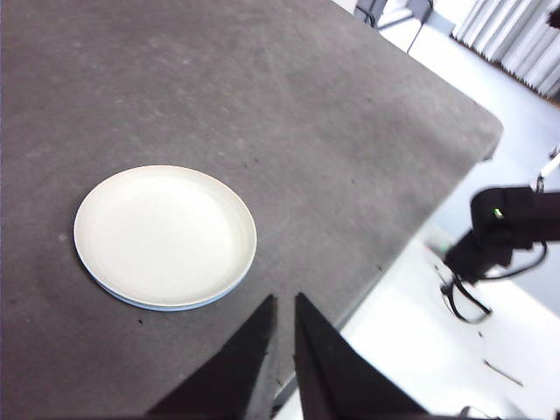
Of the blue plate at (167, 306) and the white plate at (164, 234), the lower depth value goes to the blue plate.
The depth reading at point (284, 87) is 0.775 metres.
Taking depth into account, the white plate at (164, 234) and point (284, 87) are 0.416 metres apart.
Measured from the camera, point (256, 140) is 0.654 metres away.
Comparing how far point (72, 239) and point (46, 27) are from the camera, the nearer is point (72, 239).
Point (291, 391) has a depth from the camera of 0.430 metres.
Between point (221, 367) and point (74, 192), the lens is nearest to point (221, 367).
